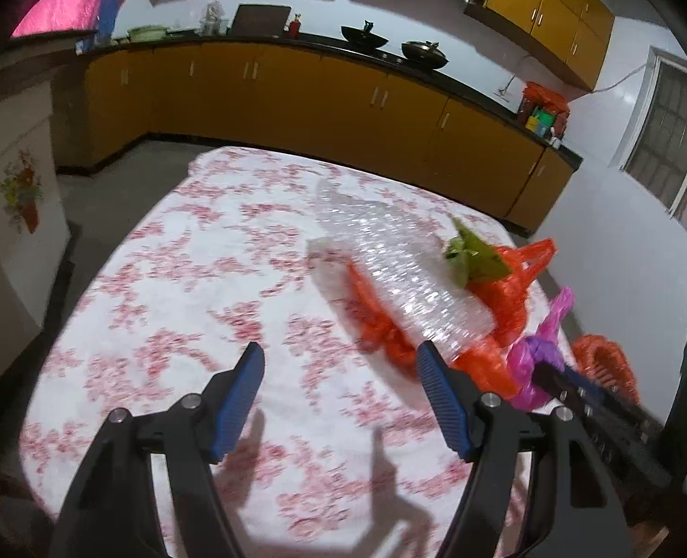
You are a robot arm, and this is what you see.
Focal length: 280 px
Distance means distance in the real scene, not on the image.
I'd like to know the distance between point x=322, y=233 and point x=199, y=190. about 16.8 cm
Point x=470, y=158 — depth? about 150.4 cm
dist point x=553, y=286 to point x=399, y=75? about 169.3 cm
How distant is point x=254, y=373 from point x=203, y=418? about 3.7 cm
